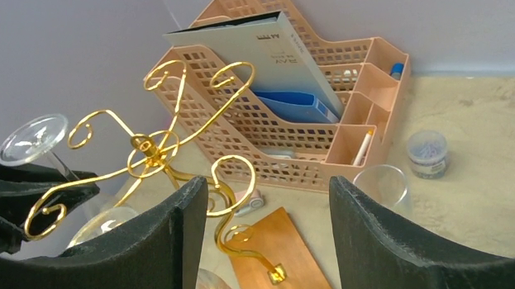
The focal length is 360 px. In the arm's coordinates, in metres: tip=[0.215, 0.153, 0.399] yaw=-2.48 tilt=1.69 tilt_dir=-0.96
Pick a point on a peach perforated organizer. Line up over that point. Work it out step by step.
Peach perforated organizer: at (312, 164)
Going straight down, the gripper lands: below the picture
Offset right in the picture ~ -0.057 m
Offset up in the picture ~ 0.296 m
Picture right, in the arm's axes = (cos(yaw), sin(yaw)) = (cos(-2.48), sin(-2.48)) = (-0.789, -0.614)
Picture up, in the arm's axes = (-sin(yaw), cos(yaw)) = (0.614, -0.789)
Move = offset right * picture right + offset up * picture up = -0.057 * (-0.789, -0.614) + 0.296 * (0.614, -0.789) = (0.227, -0.199) m
Goal = tip + move = (0.215, 0.153) + (0.227, -0.199) = (0.442, -0.046) m
Length of the move = sqrt(0.227**2 + (-0.199)**2) = 0.302 m
Lined up before the move (within 0.02 m)? 0.302 >= 0.02, so no
